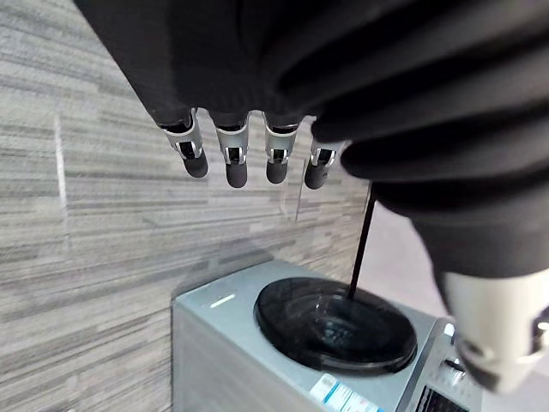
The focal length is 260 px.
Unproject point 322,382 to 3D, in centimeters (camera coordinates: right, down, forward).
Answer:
(8.7, 35.0, 54.3)

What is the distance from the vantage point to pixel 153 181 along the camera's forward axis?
2.228ft

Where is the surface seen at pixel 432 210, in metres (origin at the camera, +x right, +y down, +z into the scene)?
(0.036, -0.001, 0.061)

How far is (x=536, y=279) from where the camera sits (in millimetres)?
84

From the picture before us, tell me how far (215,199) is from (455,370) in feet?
2.492

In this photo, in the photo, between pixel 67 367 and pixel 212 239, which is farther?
pixel 212 239

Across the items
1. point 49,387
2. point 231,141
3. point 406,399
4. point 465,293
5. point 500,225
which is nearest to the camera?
point 500,225

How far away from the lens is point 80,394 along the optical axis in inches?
26.59

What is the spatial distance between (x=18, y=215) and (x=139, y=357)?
0.522 metres

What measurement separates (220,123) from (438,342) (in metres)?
0.749

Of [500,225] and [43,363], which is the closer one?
[500,225]

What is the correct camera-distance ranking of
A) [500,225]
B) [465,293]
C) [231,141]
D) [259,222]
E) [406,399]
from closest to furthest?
[500,225] < [465,293] < [231,141] < [406,399] < [259,222]

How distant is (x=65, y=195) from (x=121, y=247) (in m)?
0.175

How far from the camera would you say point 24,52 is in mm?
446

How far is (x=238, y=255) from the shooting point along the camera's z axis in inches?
39.30

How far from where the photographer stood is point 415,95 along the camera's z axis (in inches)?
2.03

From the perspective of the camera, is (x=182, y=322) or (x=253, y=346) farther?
(x=182, y=322)

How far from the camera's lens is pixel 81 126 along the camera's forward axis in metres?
0.537

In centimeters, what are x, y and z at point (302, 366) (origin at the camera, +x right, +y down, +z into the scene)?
(4.8, 33.8, 58.1)

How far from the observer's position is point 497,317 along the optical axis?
100 mm

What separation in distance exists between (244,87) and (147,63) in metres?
0.030

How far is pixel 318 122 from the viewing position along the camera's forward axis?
0.242 ft

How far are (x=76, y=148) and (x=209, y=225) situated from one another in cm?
40.4
